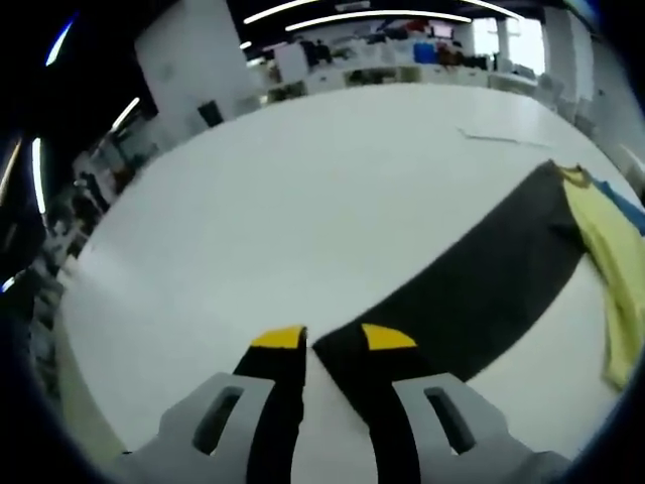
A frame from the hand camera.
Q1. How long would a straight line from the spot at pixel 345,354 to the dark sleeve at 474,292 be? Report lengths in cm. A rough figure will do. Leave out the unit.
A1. 11

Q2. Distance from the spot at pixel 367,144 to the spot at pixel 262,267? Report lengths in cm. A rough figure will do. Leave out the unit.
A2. 26

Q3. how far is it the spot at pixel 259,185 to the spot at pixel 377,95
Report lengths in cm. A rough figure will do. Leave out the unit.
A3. 54

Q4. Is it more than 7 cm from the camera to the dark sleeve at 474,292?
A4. Yes

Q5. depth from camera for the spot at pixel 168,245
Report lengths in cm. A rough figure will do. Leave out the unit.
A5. 28

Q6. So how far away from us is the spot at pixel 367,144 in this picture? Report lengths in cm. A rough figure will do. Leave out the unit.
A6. 34

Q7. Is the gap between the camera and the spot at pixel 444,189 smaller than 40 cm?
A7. Yes

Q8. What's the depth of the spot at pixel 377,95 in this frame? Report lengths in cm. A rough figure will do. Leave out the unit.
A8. 59

